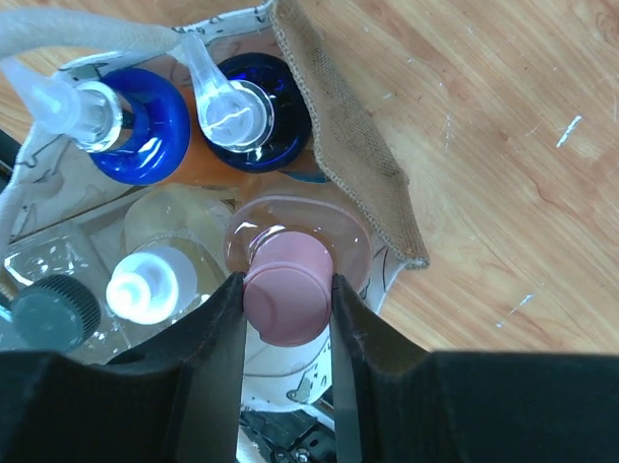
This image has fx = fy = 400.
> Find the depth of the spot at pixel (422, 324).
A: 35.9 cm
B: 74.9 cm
A
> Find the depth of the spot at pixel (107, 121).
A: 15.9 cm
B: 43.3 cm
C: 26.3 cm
A
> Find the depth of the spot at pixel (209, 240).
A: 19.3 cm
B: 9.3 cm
A
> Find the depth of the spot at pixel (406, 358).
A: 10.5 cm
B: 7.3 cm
B
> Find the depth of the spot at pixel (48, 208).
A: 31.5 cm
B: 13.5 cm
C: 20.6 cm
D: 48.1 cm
C
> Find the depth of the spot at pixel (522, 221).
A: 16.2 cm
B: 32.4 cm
B
